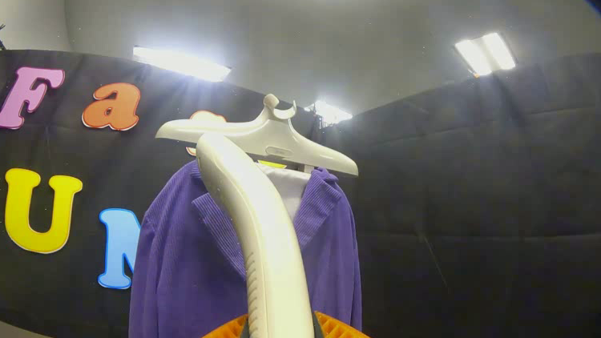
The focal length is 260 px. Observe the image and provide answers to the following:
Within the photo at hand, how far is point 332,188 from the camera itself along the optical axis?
0.428 meters

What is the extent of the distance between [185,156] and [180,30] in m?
1.630

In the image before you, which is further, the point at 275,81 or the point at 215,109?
the point at 275,81

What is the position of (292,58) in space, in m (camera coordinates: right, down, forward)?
(-0.057, -1.158, 2.186)

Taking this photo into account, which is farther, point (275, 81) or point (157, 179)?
point (275, 81)

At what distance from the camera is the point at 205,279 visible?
294 mm

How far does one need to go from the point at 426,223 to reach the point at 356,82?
2141mm

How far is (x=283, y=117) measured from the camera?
464 mm

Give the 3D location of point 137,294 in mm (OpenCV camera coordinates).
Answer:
(-214, 183, 257)

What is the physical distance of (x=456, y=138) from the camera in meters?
0.747

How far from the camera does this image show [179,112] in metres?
0.920

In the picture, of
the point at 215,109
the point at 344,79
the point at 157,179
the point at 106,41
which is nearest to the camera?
the point at 157,179

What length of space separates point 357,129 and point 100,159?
103.8 cm

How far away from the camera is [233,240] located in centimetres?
31.5

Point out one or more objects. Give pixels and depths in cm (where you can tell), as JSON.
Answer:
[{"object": "pale hanger", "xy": [275, 135]}, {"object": "white shirt", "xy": [291, 187], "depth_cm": 41.8}, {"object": "garment steamer", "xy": [267, 263]}, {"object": "purple jacket", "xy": [179, 279], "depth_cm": 27.5}]

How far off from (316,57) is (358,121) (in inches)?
53.47

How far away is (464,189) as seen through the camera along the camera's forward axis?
67.6 centimetres

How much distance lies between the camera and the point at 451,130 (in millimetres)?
770
